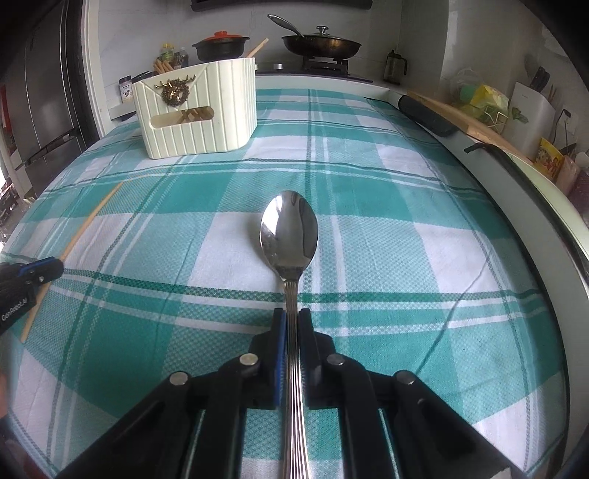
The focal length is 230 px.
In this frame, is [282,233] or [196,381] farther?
[282,233]

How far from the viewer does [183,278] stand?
0.144m

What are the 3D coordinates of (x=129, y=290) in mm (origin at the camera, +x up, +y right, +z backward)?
(-26, -117, -133)

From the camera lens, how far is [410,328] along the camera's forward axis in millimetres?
122

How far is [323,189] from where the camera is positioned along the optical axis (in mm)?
212

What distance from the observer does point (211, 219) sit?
0.598ft

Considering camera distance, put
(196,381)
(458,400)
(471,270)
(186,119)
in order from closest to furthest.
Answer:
1. (196,381)
2. (458,400)
3. (471,270)
4. (186,119)

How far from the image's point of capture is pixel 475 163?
0.236m

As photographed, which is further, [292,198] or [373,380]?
[292,198]

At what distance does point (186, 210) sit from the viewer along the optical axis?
18.9cm

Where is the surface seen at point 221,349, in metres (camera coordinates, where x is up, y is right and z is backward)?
(-0.053, -0.039, -0.114)

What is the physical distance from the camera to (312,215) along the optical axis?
0.161 m

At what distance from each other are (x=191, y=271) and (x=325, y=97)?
0.603 m

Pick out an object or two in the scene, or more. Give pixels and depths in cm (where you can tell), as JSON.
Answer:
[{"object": "pan", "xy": [322, 46]}, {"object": "steel spoon", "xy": [289, 231], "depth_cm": 15.7}, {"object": "cutting board", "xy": [475, 125]}, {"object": "chopstick", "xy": [83, 228]}, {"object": "black pot", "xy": [220, 44]}, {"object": "holder", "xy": [196, 110], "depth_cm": 21.9}]

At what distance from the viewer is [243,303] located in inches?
5.27

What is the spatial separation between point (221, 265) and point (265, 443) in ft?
0.379

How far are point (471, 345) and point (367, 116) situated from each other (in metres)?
0.477

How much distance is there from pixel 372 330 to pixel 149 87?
345mm
